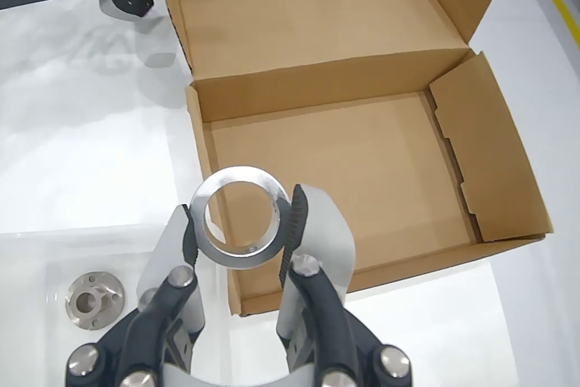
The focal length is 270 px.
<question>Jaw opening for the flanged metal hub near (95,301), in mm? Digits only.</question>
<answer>55</answer>
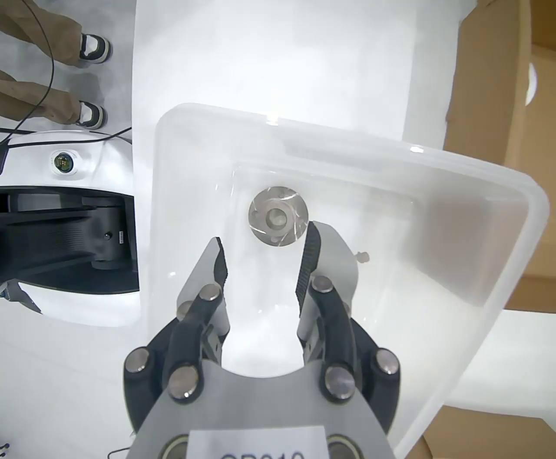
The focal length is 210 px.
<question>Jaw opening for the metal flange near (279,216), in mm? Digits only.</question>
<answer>57</answer>
